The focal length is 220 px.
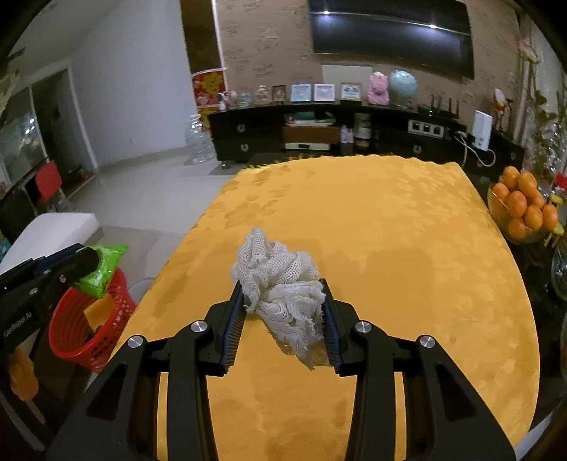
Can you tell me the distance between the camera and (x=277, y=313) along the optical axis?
9.2cm

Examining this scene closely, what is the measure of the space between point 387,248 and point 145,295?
36.2cm

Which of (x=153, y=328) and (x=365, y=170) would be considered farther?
(x=365, y=170)

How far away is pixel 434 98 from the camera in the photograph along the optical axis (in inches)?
39.82

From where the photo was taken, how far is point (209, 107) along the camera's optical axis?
5.382 feet

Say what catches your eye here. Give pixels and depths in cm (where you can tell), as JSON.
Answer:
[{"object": "dark cabinet", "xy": [354, 138], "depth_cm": 137.4}, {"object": "red basket", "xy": [84, 329]}]

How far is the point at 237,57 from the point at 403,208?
5.813 ft

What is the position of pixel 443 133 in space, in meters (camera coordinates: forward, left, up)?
(0.936, -0.963, 0.592)

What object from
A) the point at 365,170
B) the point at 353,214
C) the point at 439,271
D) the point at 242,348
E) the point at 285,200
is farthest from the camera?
the point at 365,170

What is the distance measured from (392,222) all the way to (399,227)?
0.01 metres

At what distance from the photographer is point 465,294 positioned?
210 millimetres

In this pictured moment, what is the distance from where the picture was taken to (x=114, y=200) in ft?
5.08

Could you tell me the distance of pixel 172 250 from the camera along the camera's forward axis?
939 mm

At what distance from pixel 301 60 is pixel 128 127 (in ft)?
7.13

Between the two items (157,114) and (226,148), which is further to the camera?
(157,114)

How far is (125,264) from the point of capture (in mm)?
902

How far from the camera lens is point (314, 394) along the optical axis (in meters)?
0.16

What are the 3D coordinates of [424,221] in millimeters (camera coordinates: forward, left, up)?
(329, -252, 22)
